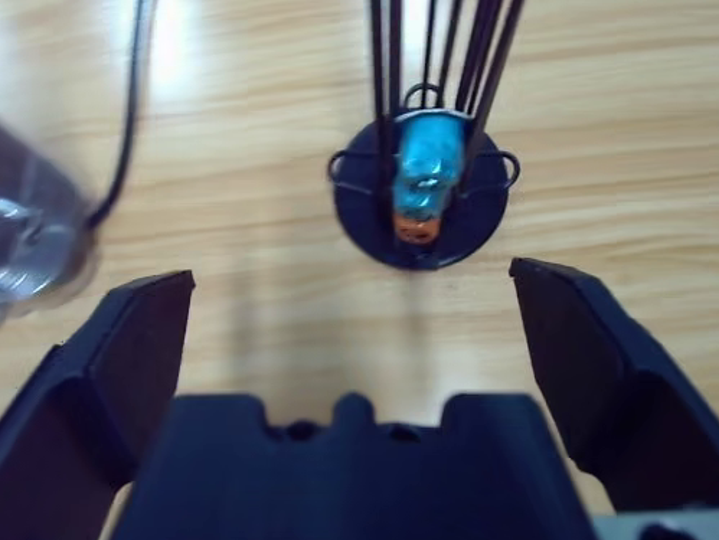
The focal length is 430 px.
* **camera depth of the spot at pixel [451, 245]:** 26 cm
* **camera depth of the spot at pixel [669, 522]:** 5 cm
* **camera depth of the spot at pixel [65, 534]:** 7 cm
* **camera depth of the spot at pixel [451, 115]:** 18 cm
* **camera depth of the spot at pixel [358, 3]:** 33 cm
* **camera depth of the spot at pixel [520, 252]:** 27 cm
